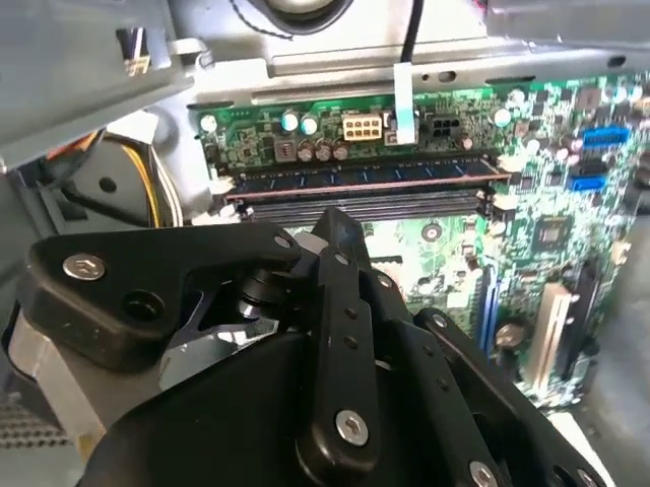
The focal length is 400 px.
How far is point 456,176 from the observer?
7.49 inches

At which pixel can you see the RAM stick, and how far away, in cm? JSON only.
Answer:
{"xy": [360, 175], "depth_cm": 19.9}

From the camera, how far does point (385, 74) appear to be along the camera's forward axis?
207 millimetres

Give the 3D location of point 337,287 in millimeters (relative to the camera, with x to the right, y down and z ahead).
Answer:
(3, 11, 101)

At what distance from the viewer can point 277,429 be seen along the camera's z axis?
6.5 cm

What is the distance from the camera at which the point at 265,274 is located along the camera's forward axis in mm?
104

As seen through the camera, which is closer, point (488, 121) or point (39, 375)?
point (39, 375)

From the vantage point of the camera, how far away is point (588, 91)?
199mm

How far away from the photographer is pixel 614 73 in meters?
0.20

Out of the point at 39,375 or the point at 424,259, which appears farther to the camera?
the point at 424,259

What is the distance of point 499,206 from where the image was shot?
0.21 metres

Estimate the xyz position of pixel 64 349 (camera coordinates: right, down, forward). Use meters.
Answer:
(-0.042, 0.017, 0.065)

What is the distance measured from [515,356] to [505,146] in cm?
15.3

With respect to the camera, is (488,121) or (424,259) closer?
(488,121)

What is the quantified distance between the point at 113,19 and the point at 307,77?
3.73 inches

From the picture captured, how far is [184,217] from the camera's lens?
0.24 meters

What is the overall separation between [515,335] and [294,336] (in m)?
0.23

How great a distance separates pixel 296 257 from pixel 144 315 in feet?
0.17
